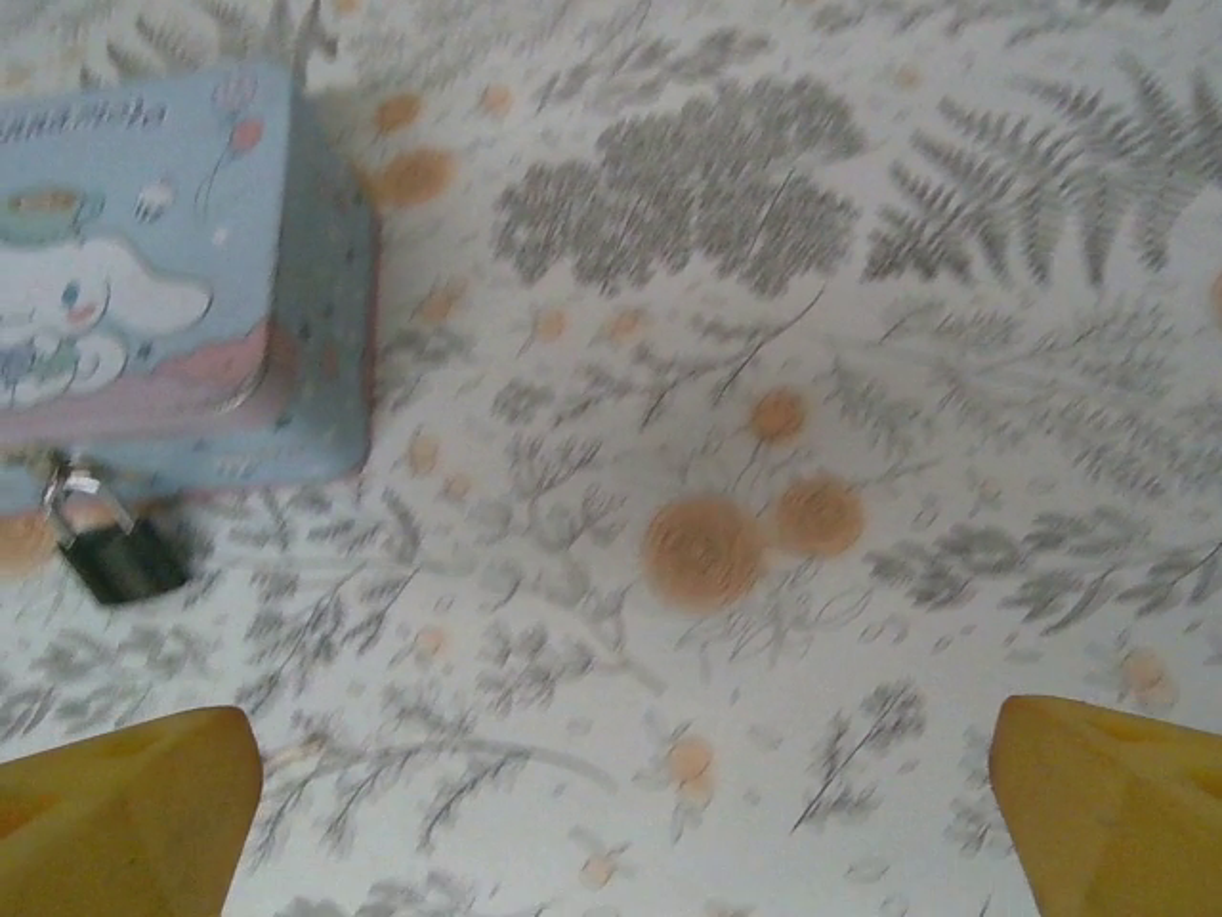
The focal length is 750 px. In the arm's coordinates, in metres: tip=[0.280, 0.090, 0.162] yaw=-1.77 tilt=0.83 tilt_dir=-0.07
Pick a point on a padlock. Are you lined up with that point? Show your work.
Padlock: pixel (121, 554)
Spot straight below the gripper: (690, 749)
Gap right in the picture ≈ -0.187 m
Gap up in the picture ≈ 0.064 m
Picture right, in the arm's axes = (cos(yaw), sin(yaw)) = (cos(-1.77), sin(-1.77)) = (-0.198, -0.980)
Picture up, in the arm's axes = (-sin(yaw), cos(yaw)) = (0.980, -0.198)
Move = gap right × picture right + gap up × picture up = -0.187 × (-0.198, -0.980) + 0.064 × (0.980, -0.198) = (0.100, 0.171) m
Target = tip + move = (0.280, 0.090) + (0.100, 0.171) = (0.380, 0.261) m
Distance to move = √(0.100² + 0.171²) = 0.198 m
Lined up (within 0.02 m)? 0.198 ≥ 0.02, so no
